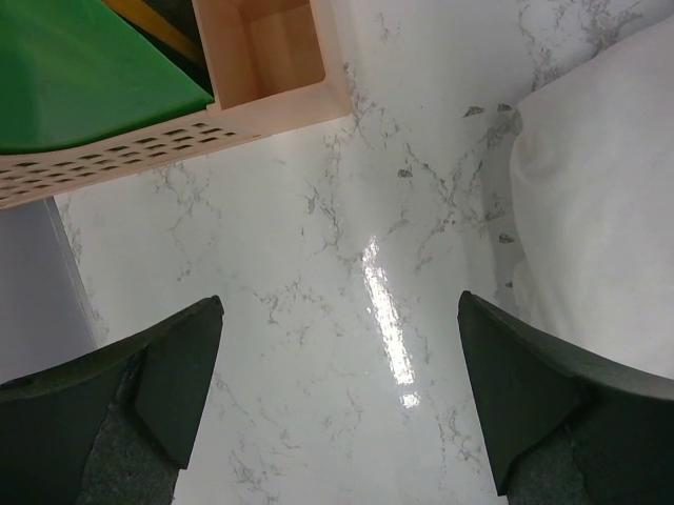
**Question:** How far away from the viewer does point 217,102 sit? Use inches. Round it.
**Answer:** 9 in from the camera.

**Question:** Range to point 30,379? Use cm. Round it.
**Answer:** Around 8 cm.

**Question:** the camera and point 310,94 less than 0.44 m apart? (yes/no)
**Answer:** Yes.

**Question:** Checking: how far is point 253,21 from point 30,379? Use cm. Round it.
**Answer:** Best guess: 29 cm.

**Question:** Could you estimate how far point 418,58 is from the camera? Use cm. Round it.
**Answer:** That's 28 cm.

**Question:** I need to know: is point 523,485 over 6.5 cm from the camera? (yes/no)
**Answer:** Yes.

